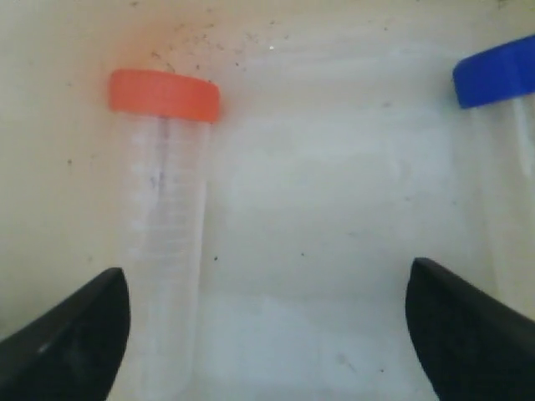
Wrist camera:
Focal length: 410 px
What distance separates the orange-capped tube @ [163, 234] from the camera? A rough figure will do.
about 147 millimeters

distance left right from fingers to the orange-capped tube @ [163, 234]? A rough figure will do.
left: 36 millimeters

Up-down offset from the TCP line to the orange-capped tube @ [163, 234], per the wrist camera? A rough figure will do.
up: 3 millimeters

